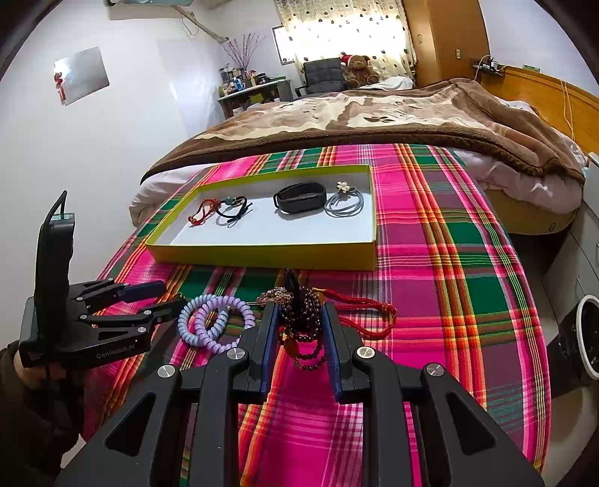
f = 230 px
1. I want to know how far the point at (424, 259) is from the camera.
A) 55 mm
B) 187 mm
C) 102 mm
B)
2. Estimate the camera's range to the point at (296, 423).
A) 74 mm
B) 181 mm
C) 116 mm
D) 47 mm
C)
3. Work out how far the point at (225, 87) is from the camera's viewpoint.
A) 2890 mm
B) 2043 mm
B)
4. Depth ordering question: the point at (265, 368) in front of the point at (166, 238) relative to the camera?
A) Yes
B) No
A)
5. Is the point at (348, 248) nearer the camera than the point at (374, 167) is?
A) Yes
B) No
A)
